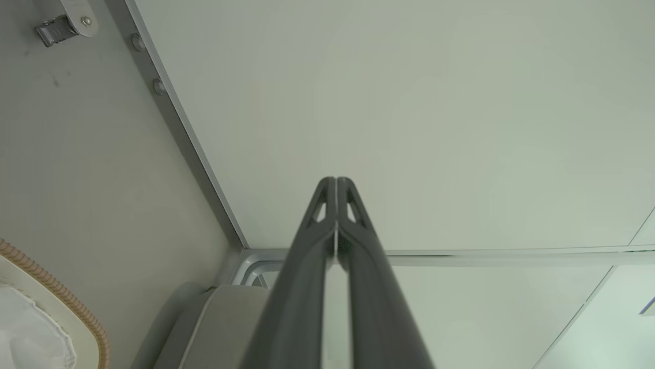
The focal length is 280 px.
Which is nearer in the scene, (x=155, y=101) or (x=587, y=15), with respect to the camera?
(x=587, y=15)

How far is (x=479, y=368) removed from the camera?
1227mm

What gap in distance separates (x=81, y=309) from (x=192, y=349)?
12.77 inches

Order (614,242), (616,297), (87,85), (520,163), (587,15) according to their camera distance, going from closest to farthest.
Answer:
(587,15), (87,85), (520,163), (614,242), (616,297)

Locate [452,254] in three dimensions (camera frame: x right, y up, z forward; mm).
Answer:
(366, -202, 820)

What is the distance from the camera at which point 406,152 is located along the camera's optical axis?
24.71 inches

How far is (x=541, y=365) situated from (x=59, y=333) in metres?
1.542

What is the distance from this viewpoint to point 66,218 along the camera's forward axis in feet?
1.487

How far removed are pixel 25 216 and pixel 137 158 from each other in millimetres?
233

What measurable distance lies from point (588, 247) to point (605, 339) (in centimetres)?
51.1

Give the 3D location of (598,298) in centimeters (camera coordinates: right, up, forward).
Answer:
(81.2, -34.2, 81.4)

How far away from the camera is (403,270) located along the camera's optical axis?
879mm

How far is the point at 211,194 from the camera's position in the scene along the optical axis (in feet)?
2.846

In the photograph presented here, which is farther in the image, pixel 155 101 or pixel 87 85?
pixel 155 101

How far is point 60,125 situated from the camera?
443 millimetres

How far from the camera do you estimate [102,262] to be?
518 mm

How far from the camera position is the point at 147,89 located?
62.5 cm

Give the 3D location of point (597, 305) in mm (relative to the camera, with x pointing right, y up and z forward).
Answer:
(832, -373, 837)

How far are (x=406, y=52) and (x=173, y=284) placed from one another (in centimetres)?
74.2

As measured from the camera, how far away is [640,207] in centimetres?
62.5

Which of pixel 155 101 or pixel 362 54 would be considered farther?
pixel 155 101

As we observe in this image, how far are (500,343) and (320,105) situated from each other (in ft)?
3.738

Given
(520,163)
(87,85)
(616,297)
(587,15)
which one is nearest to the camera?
(587,15)
